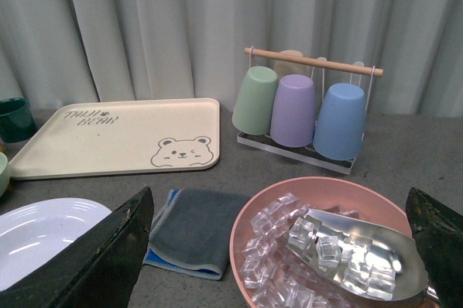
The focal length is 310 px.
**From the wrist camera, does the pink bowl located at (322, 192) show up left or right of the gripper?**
right

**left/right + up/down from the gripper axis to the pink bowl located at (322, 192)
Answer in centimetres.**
8.5 centimetres to the right / 19.9 centimetres down

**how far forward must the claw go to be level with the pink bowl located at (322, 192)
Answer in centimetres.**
22.1 centimetres

